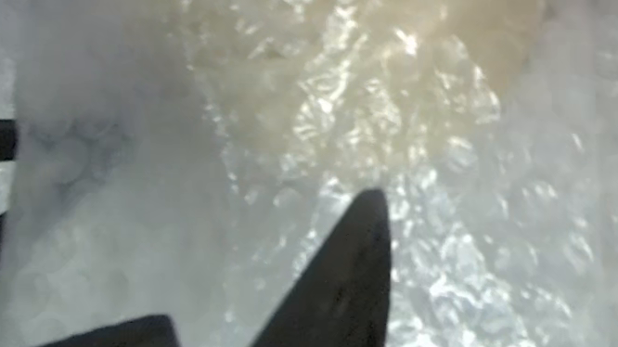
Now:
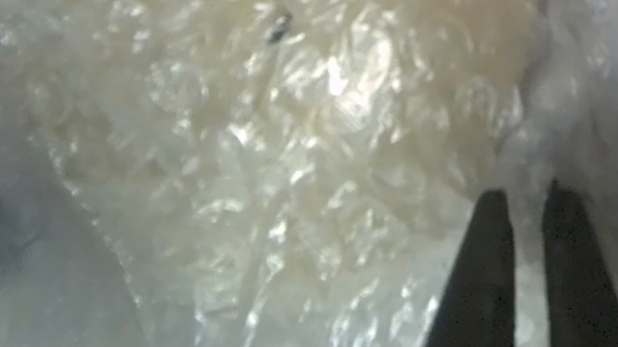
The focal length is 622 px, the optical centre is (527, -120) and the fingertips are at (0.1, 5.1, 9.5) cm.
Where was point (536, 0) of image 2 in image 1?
out of view
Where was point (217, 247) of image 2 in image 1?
[310, 115]
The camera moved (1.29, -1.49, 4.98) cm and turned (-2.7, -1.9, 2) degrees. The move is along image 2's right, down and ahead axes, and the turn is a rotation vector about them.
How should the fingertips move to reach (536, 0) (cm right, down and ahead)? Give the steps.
Same point in image 1: out of view, so can't triangulate
Estimated depth ≈ 9.6 cm
Right of the camera ≈ 0.1 cm
Down from the camera ≈ 1.7 cm
Offset = (right, down, depth) − fingertips = (0.1, 1.7, 9.6) − (0.1, 5.1, 9.5) = (0.0, -3.4, 0.1) cm
Would the fingertips close on that exact spot? no
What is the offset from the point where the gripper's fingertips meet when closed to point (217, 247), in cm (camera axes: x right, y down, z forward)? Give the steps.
Same point in image 1: (310, 115)
Lens distortion: small
Corrected for the turn = (310, 115) rotated by (2.7, 1.9, -2) degrees = (344, 87)
Parallax in y = 87 − 247 = -160 px
Pixels from centre = 87 − (-120) = 207 px
Depth = (focal length × move down − pixels from centre × move ahead) ÷ parallax = (622 × (-1.49) − 207 × 4.98) ÷ (-160) = (-926.78 − 1030.86) ÷ (-160) = -1957.64 ÷ (-160) = 12.2 cm
Right of the camera ≈ -6.1 cm
Down from the camera ≈ 6.7 cm
Offset = (right, down, depth) − fingertips = (-6.1, 6.7, 12.2) − (0.1, 5.1, 9.5) = (-6.2, 1.6, 2.7) cm
Would the fingertips close on that exact spot? no
